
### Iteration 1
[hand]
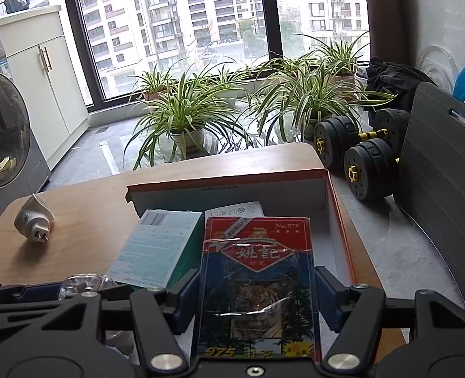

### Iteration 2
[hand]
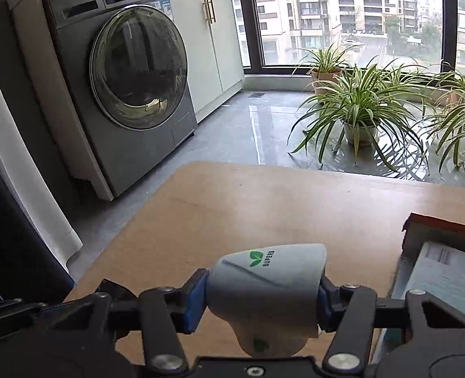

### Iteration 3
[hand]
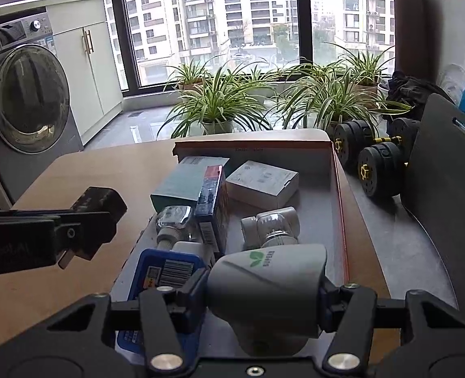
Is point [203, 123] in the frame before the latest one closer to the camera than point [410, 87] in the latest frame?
Nope
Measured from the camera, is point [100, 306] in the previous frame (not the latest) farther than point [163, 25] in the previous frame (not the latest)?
Nope
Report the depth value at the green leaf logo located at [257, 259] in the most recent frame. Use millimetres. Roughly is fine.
127
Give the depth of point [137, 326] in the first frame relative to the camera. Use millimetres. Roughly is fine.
71
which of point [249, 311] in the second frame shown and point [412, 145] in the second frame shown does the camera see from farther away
point [412, 145] in the second frame shown
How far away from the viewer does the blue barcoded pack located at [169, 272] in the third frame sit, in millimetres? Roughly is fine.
232
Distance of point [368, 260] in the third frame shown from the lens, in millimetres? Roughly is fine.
254
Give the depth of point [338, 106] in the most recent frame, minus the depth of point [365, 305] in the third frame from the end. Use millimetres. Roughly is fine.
1100
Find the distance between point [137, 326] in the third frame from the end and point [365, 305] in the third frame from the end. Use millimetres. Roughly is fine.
64
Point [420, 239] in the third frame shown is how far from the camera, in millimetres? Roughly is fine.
767
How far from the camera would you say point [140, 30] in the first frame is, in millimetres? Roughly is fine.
1662
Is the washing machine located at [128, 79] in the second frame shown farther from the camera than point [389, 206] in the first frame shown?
Yep
